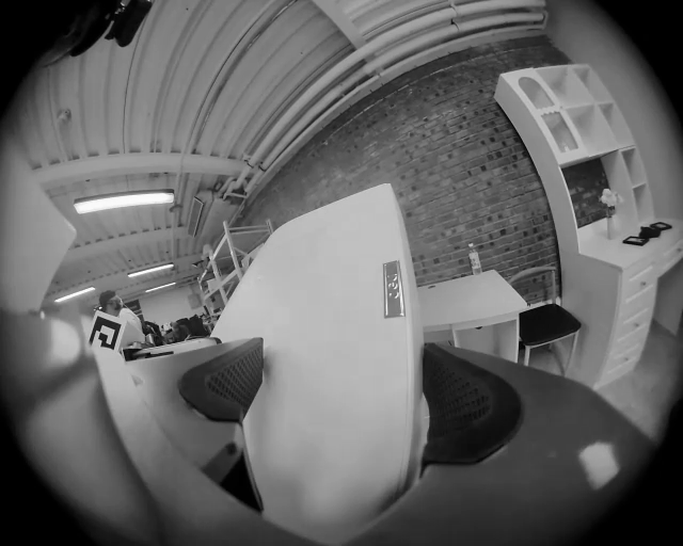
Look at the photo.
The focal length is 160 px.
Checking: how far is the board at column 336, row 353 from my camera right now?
7.4 cm.
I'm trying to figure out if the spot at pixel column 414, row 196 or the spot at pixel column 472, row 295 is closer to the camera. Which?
The spot at pixel column 472, row 295.
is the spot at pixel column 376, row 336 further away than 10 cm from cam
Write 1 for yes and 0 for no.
0
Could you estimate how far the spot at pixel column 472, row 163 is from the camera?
83.4 cm.
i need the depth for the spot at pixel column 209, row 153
137.3 cm.
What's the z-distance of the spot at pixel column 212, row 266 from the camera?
212.8 cm.
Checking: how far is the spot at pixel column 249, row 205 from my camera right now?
240.1 cm.
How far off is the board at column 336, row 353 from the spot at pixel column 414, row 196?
133.1 cm.
